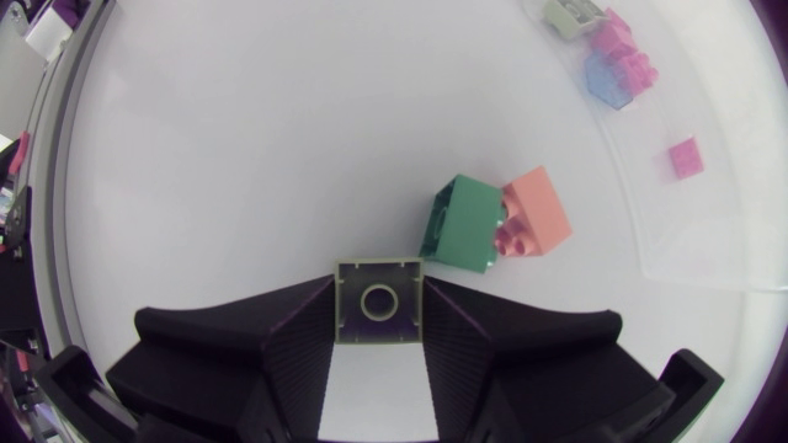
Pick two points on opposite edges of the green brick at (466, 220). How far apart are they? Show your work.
Actual size ≈ 3.1 cm
Edges: (455, 266), (477, 181)
Size in the image = sqrt((477 - 455)^2 + (266 - 181)^2) = 88 px
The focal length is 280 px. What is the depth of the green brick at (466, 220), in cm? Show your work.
Distance = focal length * actual size / size in the image = 280 * 3.1 / 88 = 9.9 cm
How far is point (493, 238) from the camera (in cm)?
9.3
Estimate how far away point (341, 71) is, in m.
0.135
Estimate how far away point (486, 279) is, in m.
0.120
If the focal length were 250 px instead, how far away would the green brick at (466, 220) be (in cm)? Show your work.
Distance = focal length * actual size / size in the image = 250 * 3.1 / 88 = 8.8 cm
